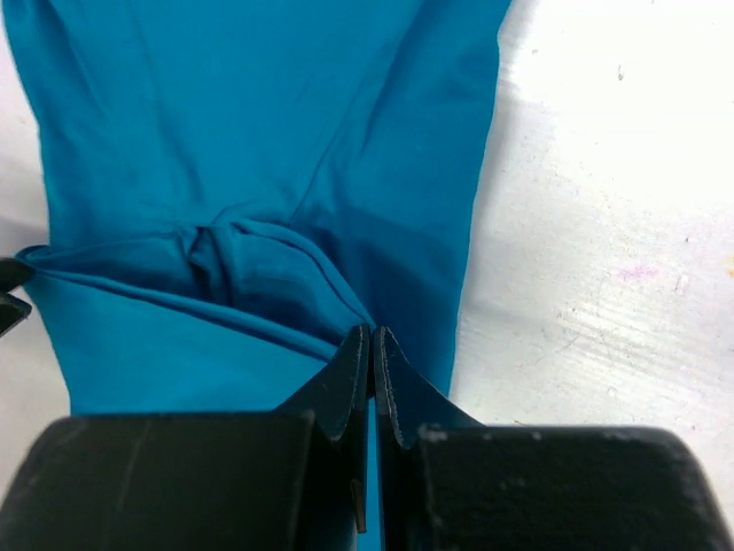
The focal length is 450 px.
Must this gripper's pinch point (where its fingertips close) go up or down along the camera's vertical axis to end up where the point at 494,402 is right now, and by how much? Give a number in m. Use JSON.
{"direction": "down", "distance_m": 0.037}

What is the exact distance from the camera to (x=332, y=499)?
57mm

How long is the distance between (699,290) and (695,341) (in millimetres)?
21

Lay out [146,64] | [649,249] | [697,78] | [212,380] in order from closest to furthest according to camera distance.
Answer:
[697,78] → [649,249] → [146,64] → [212,380]

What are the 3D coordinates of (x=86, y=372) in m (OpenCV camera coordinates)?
(-0.168, 0.052, 0.259)

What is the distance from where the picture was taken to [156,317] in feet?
0.740

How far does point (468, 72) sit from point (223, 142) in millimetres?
110

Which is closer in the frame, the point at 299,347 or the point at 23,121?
the point at 299,347

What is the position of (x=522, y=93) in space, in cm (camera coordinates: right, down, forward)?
(5.4, -7.0, 16.6)

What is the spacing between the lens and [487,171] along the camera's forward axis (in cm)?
17.8

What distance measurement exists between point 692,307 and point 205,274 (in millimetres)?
216

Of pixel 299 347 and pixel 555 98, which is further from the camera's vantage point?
pixel 299 347

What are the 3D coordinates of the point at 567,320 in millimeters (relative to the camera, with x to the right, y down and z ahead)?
(79, 16, 187)

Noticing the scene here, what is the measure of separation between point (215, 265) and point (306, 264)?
5.4 centimetres

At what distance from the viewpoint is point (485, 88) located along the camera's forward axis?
6.43 inches

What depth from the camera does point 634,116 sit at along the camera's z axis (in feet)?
0.518

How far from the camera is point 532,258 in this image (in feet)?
0.602

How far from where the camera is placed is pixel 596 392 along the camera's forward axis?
0.632ft

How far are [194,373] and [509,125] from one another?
19.2cm

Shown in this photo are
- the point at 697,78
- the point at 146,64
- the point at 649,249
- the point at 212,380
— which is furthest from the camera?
the point at 212,380

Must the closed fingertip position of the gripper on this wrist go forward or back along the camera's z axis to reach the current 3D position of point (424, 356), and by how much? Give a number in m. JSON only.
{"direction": "forward", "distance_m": 0.054}

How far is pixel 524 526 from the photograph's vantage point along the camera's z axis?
2.9 centimetres

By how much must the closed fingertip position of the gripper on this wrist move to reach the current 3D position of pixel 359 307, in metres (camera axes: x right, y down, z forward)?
(-0.006, -0.007, 0.047)

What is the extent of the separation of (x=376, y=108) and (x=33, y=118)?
0.630ft

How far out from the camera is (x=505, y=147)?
0.173m

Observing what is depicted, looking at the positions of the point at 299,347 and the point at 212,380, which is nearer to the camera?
the point at 299,347

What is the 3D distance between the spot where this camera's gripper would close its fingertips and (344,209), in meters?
0.066
